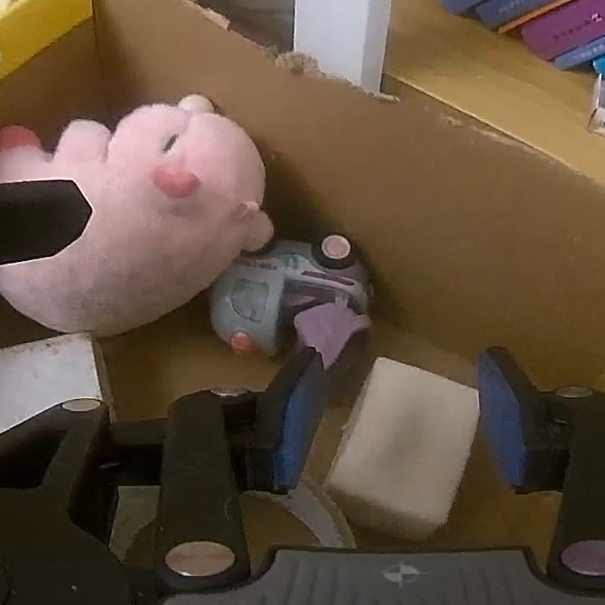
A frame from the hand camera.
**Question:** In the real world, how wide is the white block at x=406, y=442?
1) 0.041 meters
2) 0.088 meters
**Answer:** 1)

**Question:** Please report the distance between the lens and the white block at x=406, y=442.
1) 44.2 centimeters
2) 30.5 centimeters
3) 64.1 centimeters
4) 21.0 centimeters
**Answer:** 4)

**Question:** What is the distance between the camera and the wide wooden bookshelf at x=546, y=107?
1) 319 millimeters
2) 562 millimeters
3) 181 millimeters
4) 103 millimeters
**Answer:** 1)

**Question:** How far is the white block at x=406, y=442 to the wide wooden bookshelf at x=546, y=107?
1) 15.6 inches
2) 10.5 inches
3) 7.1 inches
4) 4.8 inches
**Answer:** 3)

